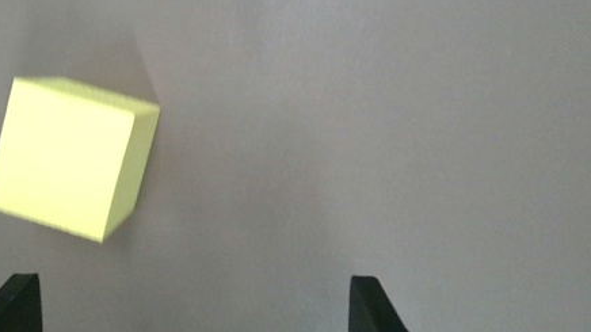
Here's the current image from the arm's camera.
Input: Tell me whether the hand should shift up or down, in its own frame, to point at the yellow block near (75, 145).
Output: up
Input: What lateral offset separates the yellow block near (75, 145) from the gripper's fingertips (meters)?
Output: 0.061 meters left
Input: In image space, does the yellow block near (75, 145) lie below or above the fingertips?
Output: above
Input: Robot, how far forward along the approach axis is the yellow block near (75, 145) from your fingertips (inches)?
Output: 3.3 inches
